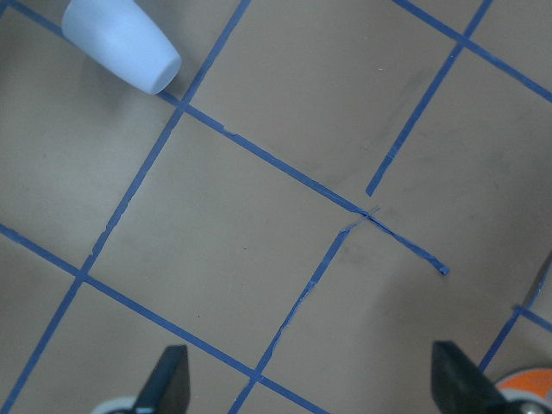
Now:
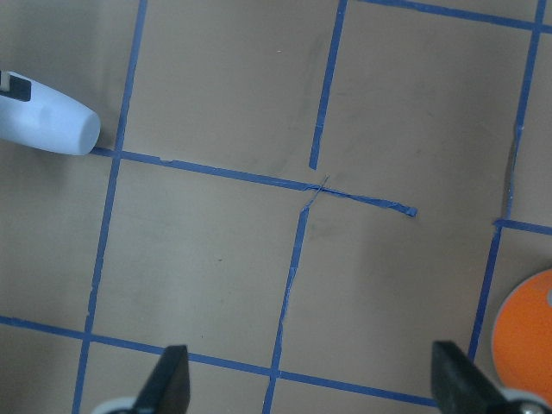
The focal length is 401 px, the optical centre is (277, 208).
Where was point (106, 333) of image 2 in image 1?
[102, 279]
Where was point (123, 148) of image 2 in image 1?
[191, 103]
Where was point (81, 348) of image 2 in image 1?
[71, 284]
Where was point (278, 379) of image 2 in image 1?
[257, 383]
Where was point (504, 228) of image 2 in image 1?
[520, 316]
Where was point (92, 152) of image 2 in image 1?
[159, 94]
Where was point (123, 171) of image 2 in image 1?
[182, 125]
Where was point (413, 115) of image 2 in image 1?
[481, 180]
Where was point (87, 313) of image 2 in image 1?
[90, 252]
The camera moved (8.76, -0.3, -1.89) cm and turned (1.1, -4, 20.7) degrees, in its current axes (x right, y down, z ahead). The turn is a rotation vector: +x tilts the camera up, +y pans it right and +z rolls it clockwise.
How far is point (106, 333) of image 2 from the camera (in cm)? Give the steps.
Match in image 1: (102, 279)
Lens distortion: small
With the camera's turn undone = (102, 279) rotated by (-1.1, 4, -20.7) degrees = (170, 336)
Disparity in x = 170 - 106 = 64 px
Pixels from centre = 170 - 277 = -107 px
Depth = (focal length * move right - pixels from centre * move ahead) / disparity = (401 * 8.76 - (-107) * (-1.89)) / 64 = (3512.76 - 202.23) / 64 = 3310.53 / 64 = 51.7 cm
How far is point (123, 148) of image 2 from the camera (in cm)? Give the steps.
Match in image 1: (191, 103)
Lens distortion: small
With the camera's turn undone = (191, 103) rotated by (-1.1, 4, -20.7) degrees = (190, 144)
Disparity in x = 190 - 123 = 67 px
Pixels from centre = 190 - 277 = -87 px
Depth = (focal length * move right - pixels from centre * move ahead) / disparity = (401 * 8.76 - (-87) * (-1.89)) / 67 = (3512.76 - 164.43) / 67 = 3348.33 / 67 = 50.0 cm
